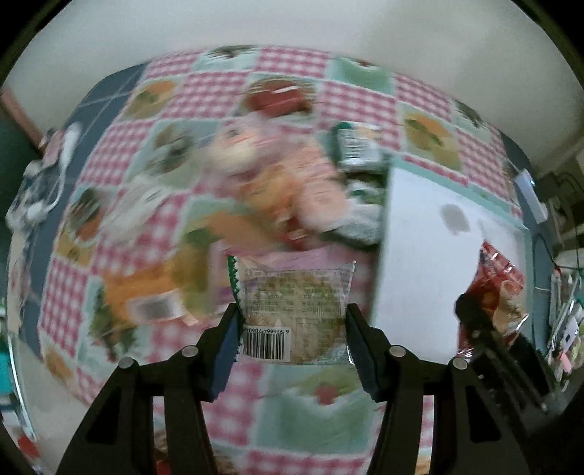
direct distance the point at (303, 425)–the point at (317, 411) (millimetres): 21
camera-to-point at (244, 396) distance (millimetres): 179
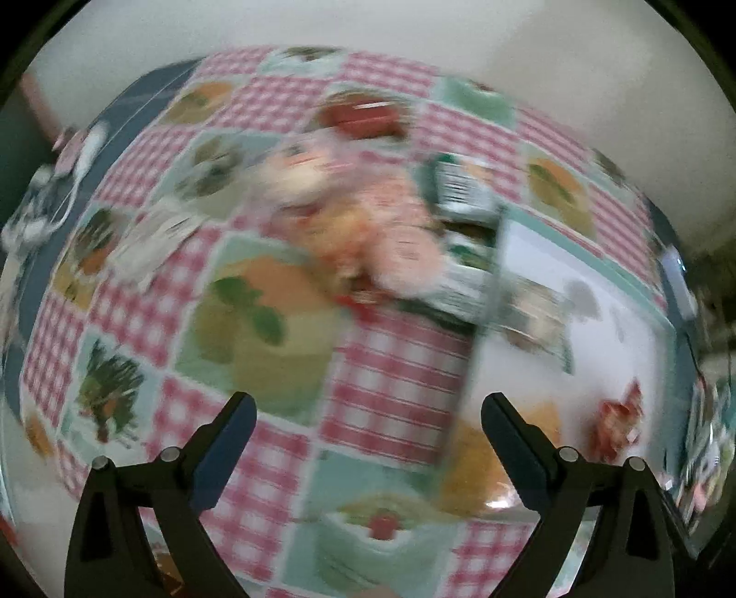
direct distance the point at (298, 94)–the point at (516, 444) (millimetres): 395
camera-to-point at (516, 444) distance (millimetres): 77
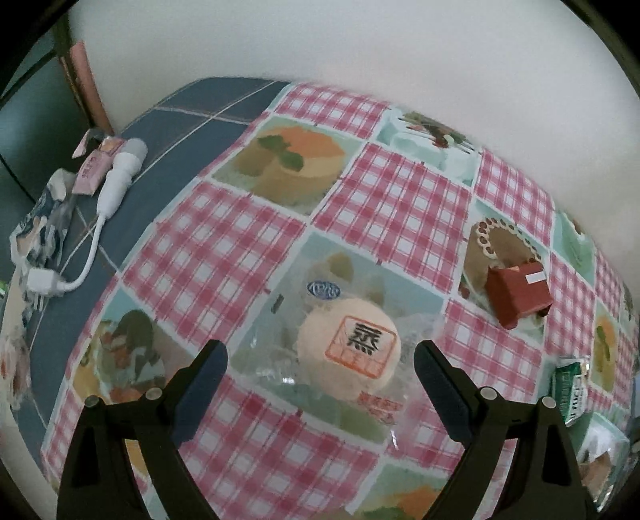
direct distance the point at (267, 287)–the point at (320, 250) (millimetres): 48
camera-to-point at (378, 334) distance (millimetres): 114
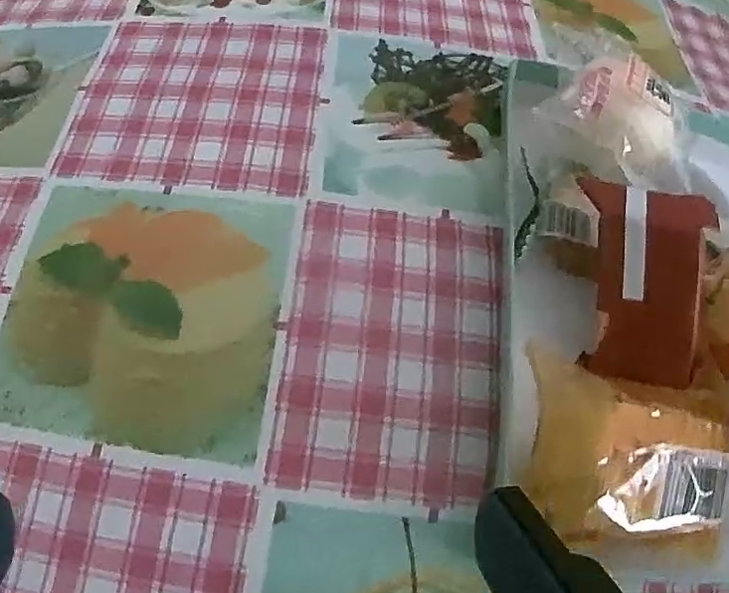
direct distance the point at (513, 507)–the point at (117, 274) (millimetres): 191
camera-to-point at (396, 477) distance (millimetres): 212
